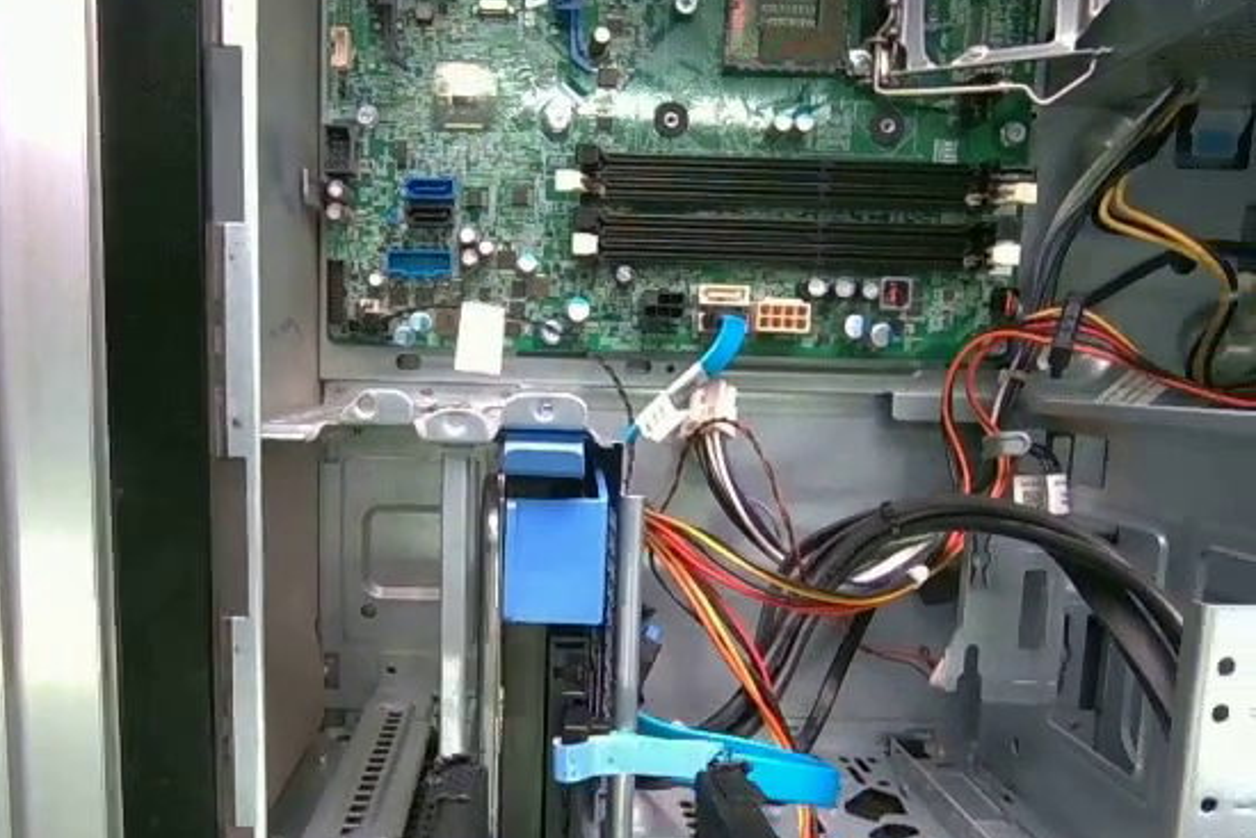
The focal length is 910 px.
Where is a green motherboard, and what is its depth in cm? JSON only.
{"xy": [709, 167], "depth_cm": 30.8}
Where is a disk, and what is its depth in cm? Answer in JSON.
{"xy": [546, 693], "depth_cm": 19.5}
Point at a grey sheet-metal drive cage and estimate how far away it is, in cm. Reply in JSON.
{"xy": [377, 601], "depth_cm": 34.7}
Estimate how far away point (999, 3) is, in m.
0.30
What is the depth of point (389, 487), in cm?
34.2
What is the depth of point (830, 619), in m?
0.35
